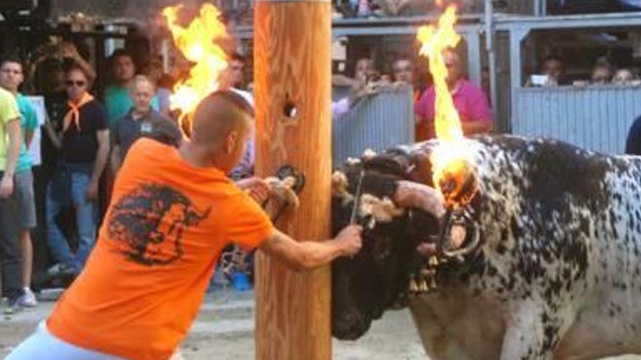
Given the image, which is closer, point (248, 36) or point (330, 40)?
point (330, 40)

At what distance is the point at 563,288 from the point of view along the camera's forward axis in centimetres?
519

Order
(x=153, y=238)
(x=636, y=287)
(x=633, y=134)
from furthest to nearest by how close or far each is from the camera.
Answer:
1. (x=633, y=134)
2. (x=636, y=287)
3. (x=153, y=238)

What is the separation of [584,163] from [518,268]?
596 mm

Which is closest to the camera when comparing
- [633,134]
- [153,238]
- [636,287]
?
[153,238]

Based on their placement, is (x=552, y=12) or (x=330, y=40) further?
(x=552, y=12)

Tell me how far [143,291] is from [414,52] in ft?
26.8

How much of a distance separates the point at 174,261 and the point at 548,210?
5.19ft

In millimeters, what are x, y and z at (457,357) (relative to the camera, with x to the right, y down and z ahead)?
(545, 708, 5335)

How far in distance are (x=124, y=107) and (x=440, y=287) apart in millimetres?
7265

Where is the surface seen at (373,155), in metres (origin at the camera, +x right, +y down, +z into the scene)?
(0.20, -0.09, 5.13)

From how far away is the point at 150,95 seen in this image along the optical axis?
11.0 metres

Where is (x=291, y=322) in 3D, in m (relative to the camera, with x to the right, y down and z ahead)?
(-0.10, 0.50, 4.71)

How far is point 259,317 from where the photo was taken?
480 centimetres

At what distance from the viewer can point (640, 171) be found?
219 inches

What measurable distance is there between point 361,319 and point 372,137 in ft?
22.2

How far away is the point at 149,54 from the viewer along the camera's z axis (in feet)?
41.5

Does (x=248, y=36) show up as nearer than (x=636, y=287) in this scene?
No

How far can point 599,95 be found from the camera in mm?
11599

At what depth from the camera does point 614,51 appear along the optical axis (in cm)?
1283

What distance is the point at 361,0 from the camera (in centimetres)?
1294

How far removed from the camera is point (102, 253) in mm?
4516

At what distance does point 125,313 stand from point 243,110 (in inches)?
30.6
